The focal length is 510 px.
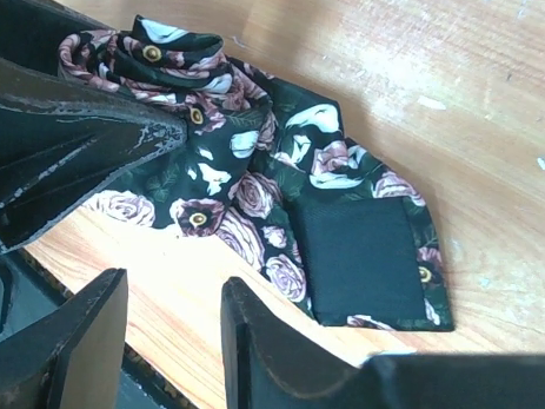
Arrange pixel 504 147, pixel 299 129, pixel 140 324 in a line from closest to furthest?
pixel 504 147
pixel 299 129
pixel 140 324

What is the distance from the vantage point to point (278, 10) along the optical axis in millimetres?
197

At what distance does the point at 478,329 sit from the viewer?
7.77 inches

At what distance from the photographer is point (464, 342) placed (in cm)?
20.2

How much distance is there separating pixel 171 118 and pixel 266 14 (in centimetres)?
5.8

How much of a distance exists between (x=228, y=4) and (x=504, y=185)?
0.122 meters

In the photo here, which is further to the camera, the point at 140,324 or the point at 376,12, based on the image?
the point at 140,324

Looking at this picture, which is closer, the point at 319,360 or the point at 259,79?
the point at 319,360

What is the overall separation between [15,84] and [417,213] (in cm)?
13.8

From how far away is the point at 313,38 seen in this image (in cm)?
19.4

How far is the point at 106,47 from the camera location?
18.1 centimetres

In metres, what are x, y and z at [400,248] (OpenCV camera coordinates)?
(0.046, 0.016, 0.194)

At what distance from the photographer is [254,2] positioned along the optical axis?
20.1cm

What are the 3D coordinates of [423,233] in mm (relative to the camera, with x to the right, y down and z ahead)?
(52, 11, 189)

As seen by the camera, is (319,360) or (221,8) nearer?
(319,360)

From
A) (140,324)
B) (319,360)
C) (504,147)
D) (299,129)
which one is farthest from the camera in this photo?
(140,324)

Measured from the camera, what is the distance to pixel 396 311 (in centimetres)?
20.4

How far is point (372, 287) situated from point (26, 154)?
0.137 m

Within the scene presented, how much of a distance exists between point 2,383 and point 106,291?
0.175ft

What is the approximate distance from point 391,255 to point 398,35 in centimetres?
7.7

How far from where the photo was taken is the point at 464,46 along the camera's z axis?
17.2 centimetres

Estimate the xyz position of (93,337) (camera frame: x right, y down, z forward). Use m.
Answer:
(-0.036, 0.027, 0.096)

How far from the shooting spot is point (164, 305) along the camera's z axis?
0.279 m
